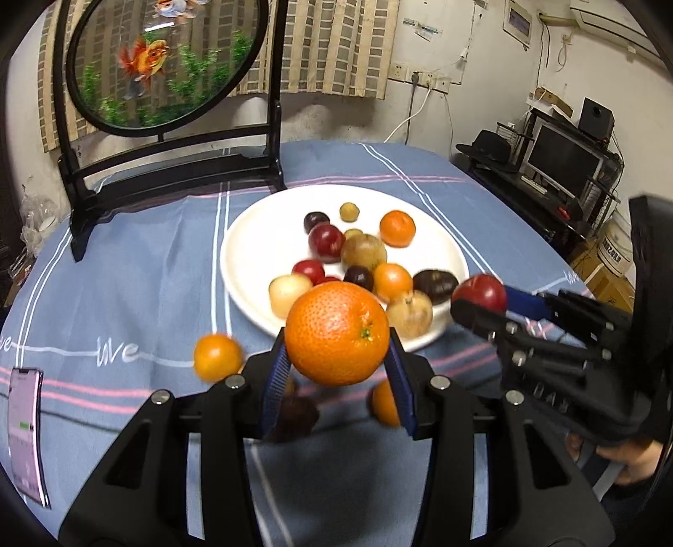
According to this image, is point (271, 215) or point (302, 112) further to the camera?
point (302, 112)

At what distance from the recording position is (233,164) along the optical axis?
347mm

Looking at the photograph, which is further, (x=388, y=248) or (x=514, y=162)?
(x=514, y=162)

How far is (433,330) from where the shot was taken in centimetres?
18.9

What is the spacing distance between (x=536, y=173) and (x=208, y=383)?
5.582ft

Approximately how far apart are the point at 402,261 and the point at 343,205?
0.104 metres

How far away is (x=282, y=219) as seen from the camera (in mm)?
309

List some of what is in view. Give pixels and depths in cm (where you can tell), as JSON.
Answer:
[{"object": "dark fruit", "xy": [294, 414], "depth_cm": 13.9}, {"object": "black-framed round goldfish screen", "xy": [168, 63]}, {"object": "monitor", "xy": [563, 160]}, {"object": "phone", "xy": [25, 429]}, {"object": "white plate", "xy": [252, 227], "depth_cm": 28.0}]

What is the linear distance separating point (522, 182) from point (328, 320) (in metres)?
1.185

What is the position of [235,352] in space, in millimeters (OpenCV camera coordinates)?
(-72, 61, 167)

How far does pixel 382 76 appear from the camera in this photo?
739 mm

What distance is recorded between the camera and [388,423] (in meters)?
0.152

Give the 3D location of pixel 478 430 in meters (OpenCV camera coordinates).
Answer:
(0.045, 0.051, 0.060)

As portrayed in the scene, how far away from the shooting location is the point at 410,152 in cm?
55.4

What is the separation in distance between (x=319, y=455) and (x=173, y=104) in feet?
1.377

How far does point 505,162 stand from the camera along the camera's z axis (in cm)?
96.6

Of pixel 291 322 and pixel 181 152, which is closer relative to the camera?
pixel 291 322

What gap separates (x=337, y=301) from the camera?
10.0 cm
